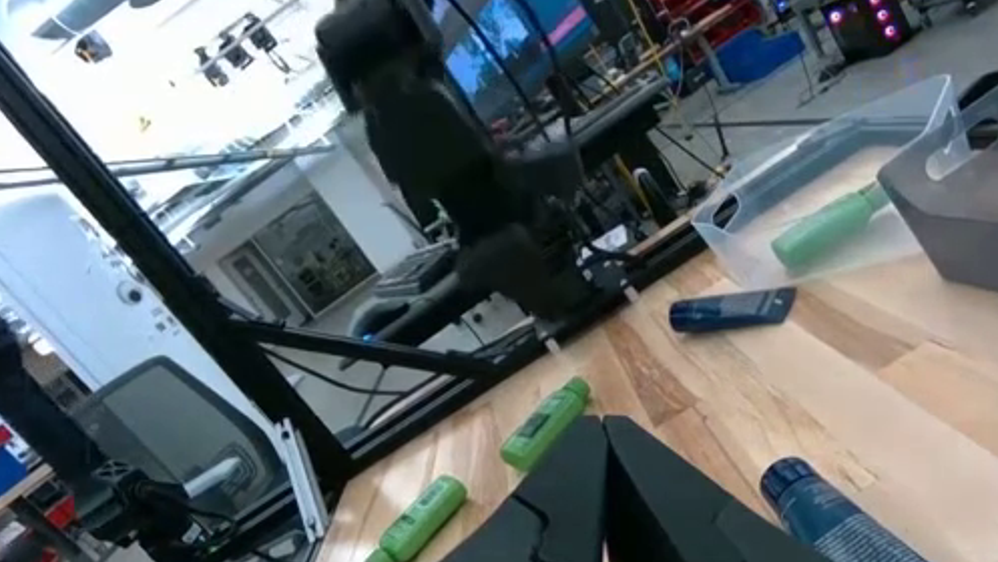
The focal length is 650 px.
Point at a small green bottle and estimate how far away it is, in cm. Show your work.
Position in the image: (547, 416)
Edges: (510, 463), (585, 384)
Apparent span = √((585 − 510)² + (463 − 384)²) = 109 px
Actual span ≈ 9.9 cm
Distance = focal length × actual span / apparent span = 650 × 9.9 / 109 = 59.0 cm
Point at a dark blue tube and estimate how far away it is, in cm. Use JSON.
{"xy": [824, 518], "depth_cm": 29.4}
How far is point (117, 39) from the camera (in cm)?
368.7
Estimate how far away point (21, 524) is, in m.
2.875
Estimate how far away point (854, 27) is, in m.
3.733
